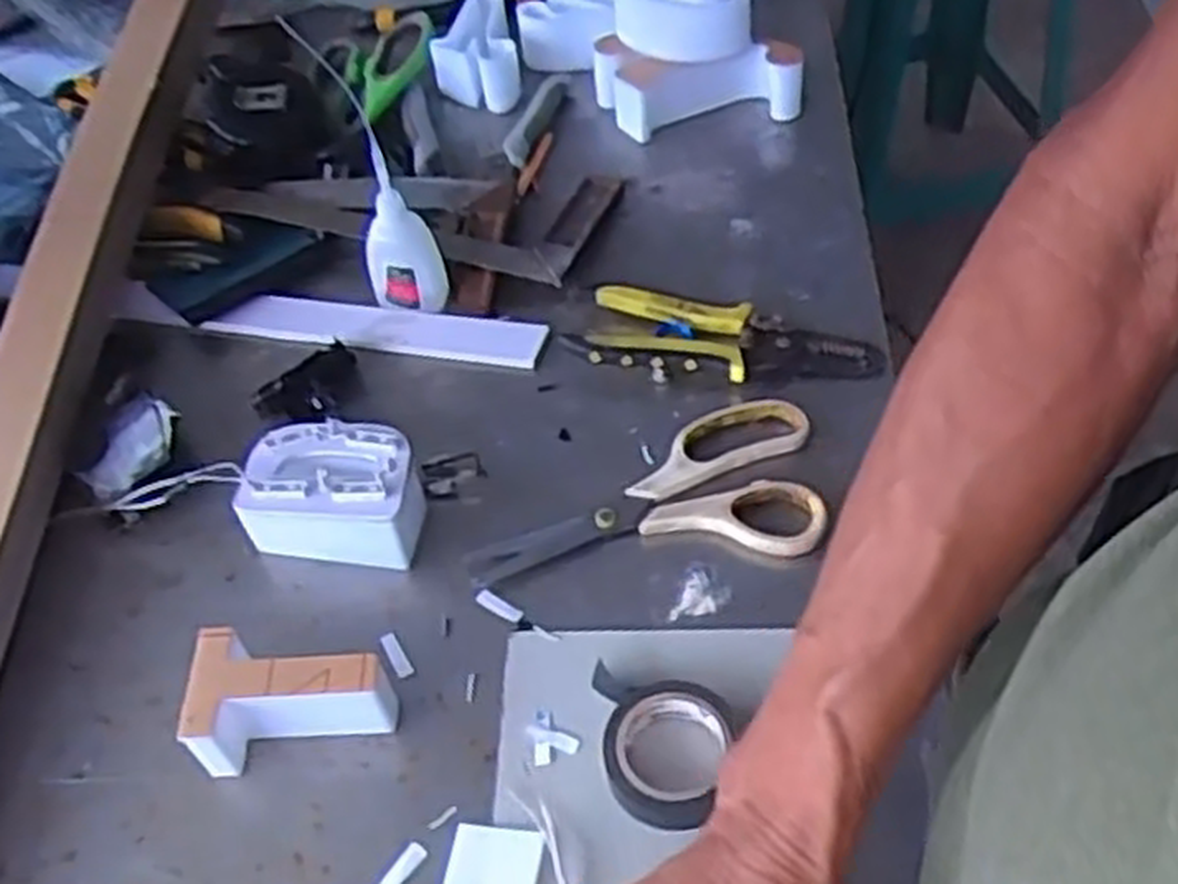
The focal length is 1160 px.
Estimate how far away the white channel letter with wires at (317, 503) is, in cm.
57.9
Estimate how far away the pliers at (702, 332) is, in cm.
64.6
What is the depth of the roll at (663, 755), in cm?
49.8
